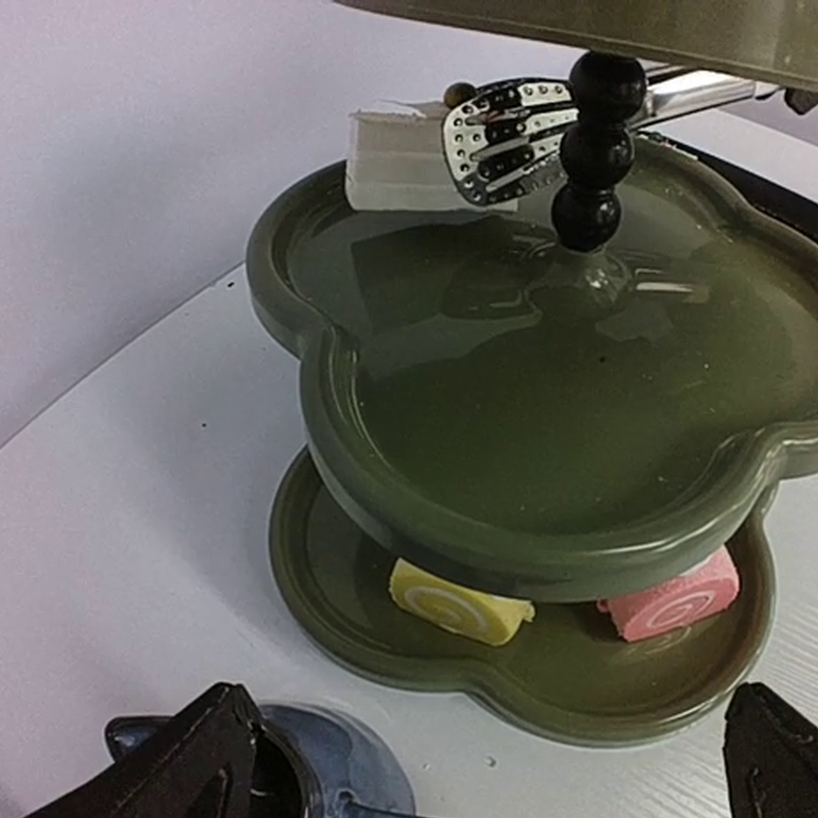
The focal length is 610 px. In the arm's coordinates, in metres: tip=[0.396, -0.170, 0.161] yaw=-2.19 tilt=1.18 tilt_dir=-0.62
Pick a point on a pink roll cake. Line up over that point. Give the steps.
Pink roll cake: at (700, 592)
Going straight down, the gripper lands at: (495, 807)
Error right in the image ≈ 0.085 m
Error up in the image ≈ 0.079 m
Image right, in the arm's axes = (cos(yaw), sin(yaw)) = (cos(-2.19), sin(-2.19)) = (-0.580, -0.814)
Image up, in the arm's axes = (-sin(yaw), cos(yaw)) = (0.814, -0.580)
Move = error right × image right + error up × image up = 0.085 × (-0.580, -0.814) + 0.079 × (0.814, -0.580) = (0.015, -0.115) m
Target = tip + move = (0.396, -0.170) + (0.015, -0.115) = (0.411, -0.285) m
Length of the move = √(0.015² + (-0.115)²) = 0.116 m
Lined up before moving (within 0.02 m)? 0.116 ≥ 0.02, so no
